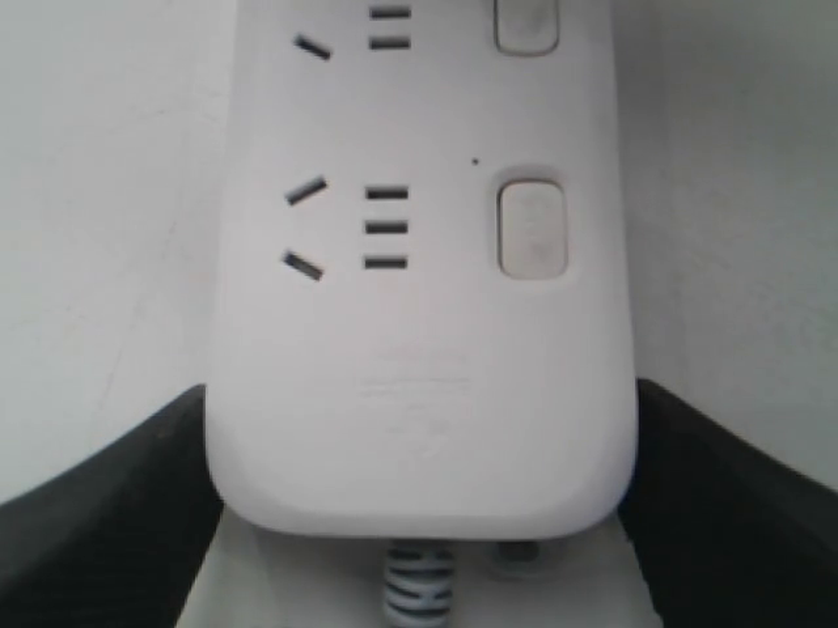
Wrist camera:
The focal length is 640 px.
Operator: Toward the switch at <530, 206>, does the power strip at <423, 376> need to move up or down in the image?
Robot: up
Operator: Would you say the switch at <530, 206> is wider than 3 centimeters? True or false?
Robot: false
